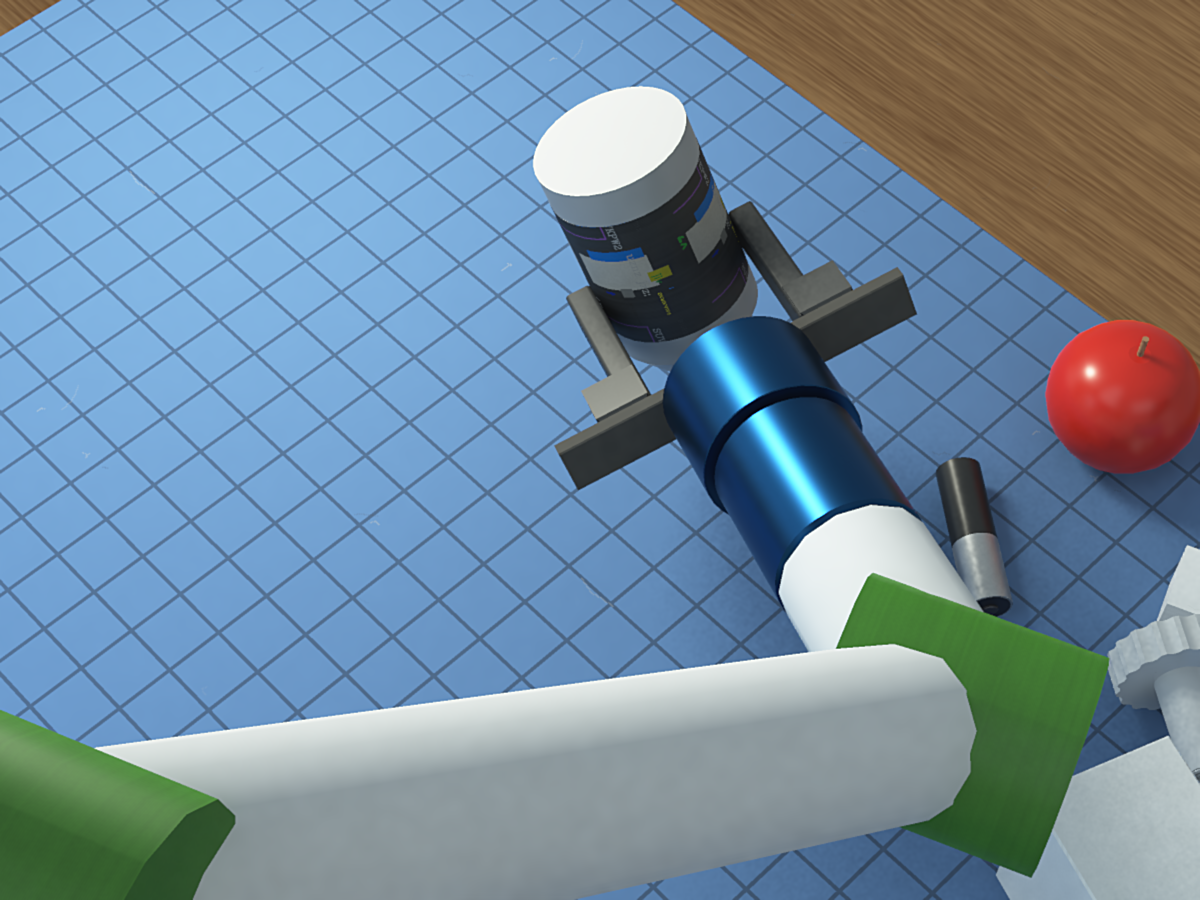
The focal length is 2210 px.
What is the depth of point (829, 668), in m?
0.59
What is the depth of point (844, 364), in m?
0.93
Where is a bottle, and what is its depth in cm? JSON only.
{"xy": [645, 221], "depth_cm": 77.4}
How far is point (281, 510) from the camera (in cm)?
88.5
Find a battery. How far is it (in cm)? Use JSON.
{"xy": [973, 534], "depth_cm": 86.3}
